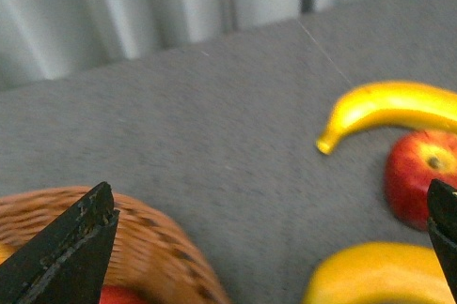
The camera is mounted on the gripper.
**Question:** How far left or right of the fingertips is the woven wicker basket near x=156, y=262, in cm? Return JSON. Use signs: + is left.
**Answer:** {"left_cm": 5.2}

**Question:** I need the approach-axis distance from the fingertips to the woven wicker basket near x=156, y=262. Answer in cm. Return JSON.
**Answer:** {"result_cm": 7.3}

**Question:** Q: Based on the wrist camera image, which vertical direction must the end effector shift to point directly at the woven wicker basket near x=156, y=262? Return JSON.
**Answer:** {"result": "down"}

